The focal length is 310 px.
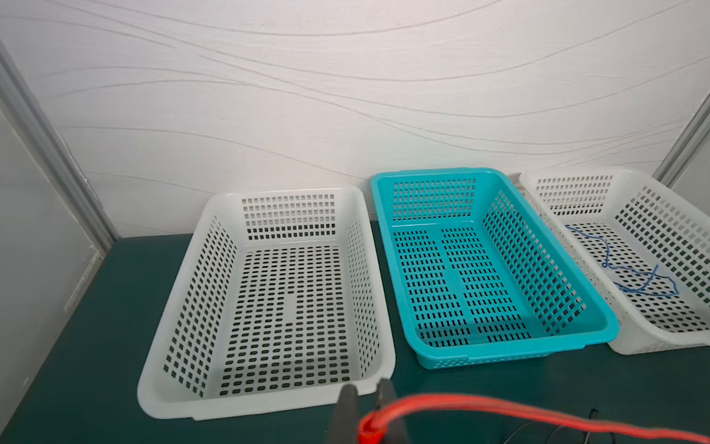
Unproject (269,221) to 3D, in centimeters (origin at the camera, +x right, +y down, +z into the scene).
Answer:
(-15.7, -0.1, 58.0)

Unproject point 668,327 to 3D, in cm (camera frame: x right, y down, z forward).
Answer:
(48.8, 15.3, 47.4)

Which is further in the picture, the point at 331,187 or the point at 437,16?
the point at 331,187

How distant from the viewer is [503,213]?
0.574 m

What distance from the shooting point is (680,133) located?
639 mm

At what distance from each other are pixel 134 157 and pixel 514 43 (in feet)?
2.129

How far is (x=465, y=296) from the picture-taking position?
1.709 feet

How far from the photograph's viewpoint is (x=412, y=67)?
0.498 metres

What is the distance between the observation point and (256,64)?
1.548ft

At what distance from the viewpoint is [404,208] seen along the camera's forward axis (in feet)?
2.053

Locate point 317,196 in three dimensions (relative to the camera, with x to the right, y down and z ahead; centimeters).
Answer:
(-6.8, -4.3, 57.1)

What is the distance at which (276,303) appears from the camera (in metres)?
0.503

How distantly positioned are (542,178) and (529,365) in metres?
0.343

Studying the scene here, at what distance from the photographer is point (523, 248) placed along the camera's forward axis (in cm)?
51.9

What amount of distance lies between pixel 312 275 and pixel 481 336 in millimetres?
286

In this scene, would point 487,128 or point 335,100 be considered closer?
point 335,100

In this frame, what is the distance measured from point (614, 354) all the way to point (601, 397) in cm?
7.6

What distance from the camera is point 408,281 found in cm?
54.2

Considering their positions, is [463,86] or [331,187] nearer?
[463,86]

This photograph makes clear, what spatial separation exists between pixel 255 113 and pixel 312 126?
0.094 m

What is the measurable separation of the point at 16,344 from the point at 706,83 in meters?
1.208
